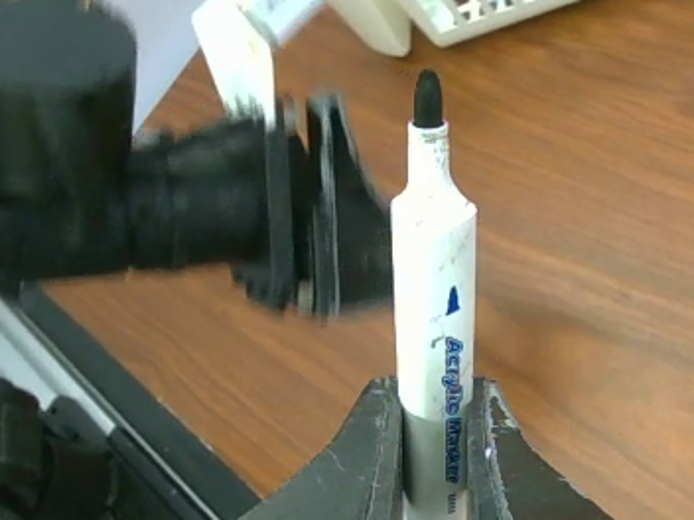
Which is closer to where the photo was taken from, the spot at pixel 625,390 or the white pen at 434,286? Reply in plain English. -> The nearer to the camera, of the spot at pixel 625,390 and the white pen at 434,286, is the white pen at 434,286.
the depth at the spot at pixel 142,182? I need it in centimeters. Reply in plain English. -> The range from the camera to the spot at pixel 142,182 is 32.4 cm.
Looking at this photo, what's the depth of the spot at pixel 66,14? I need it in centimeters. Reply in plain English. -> From the viewpoint of this photo, the spot at pixel 66,14 is 27.4 cm away.
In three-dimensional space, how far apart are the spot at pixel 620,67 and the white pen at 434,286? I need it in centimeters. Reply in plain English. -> Going straight from the spot at pixel 620,67 to the white pen at 434,286 covers 45.6 cm.
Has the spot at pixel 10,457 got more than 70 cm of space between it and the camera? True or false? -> False
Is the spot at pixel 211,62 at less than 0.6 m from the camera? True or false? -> True
